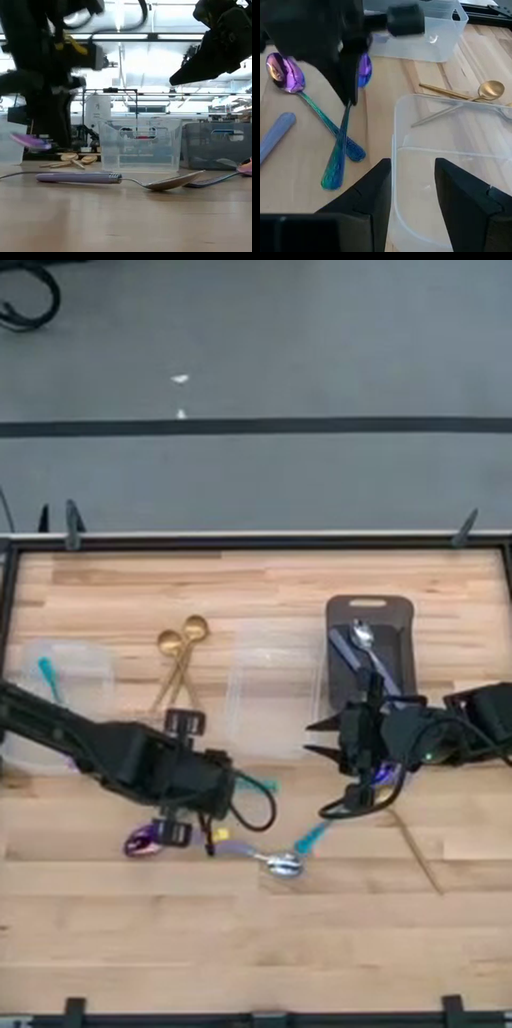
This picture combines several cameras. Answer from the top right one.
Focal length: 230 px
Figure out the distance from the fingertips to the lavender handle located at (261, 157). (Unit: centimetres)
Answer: 20 cm
